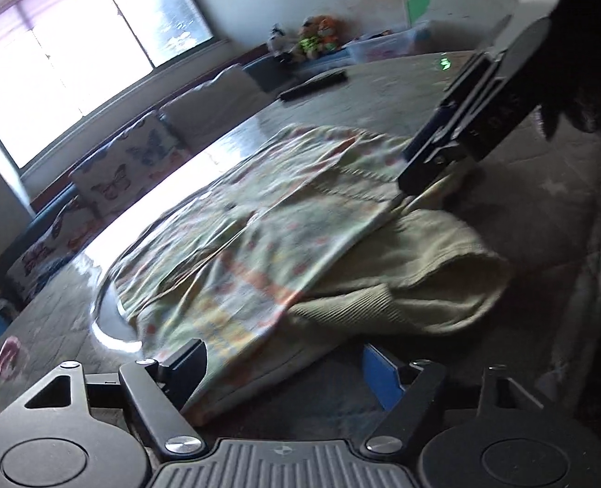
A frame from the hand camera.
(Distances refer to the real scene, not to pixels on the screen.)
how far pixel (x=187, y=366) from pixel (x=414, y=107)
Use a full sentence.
In the real scene, pixel (x=187, y=366) and pixel (x=414, y=107) are separated by 0.40 meters, point to point.
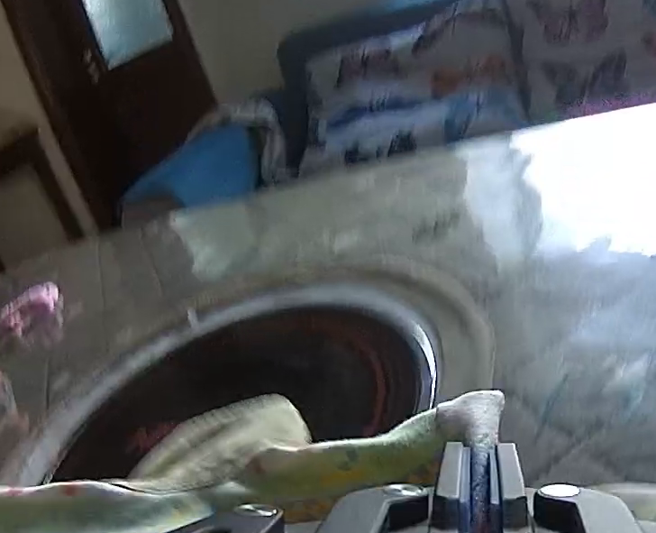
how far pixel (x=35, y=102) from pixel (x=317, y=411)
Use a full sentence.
In the real scene, pixel (x=35, y=102) and pixel (x=317, y=411) are separated by 2.71 meters, point to point.
